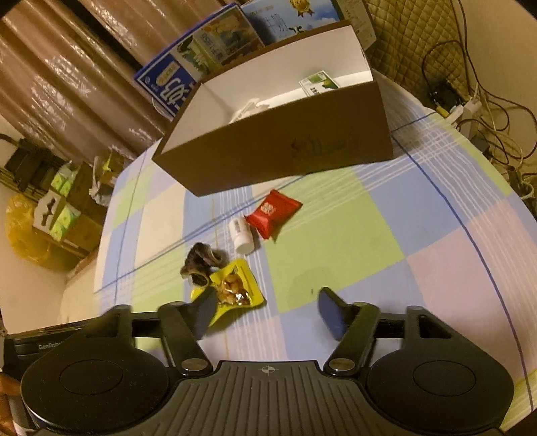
Which object, the brown box seen at (338, 127) or the red packet, has the smaller real-world dimensions?
=> red packet
What camera-frame translation would place the brown box seen at (338, 127) exactly where the red packet seen at (277, 208) is (left/right, up/down, forward/back)? I need it in metres. Roughly is fine. Count right and up and forward as positive.
=> -0.07, -0.09, 0.06
